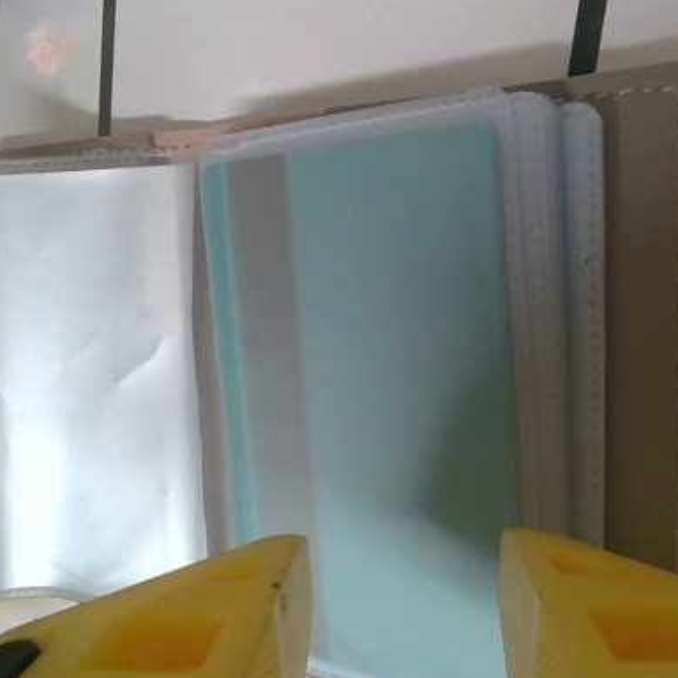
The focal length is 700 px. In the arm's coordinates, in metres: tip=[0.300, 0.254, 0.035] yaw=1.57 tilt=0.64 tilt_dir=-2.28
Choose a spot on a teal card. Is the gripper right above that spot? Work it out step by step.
Teal card: pixel (391, 394)
Going straight down, the gripper lands at: (455, 529)
Offset right in the picture ≈ -0.010 m
Offset up in the picture ≈ 0.020 m
Picture right, in the arm's axes = (cos(yaw), sin(yaw)) = (cos(1.57), sin(1.57)) = (0.001, 1.000)
Picture up, in the arm's axes = (-sin(yaw), cos(yaw)) = (-1.000, 0.001)
Move = offset right × picture right + offset up × picture up = -0.010 × (0.001, 1.000) + 0.020 × (-1.000, 0.001) = (-0.020, -0.010) m
Goal = tip + move = (0.300, 0.254) + (-0.020, -0.010) = (0.280, 0.244) m
Length of the move = √((-0.020)² + (-0.010)²) = 0.022 m
Lined up (within 0.02 m)? 0.022 ≥ 0.02, so no
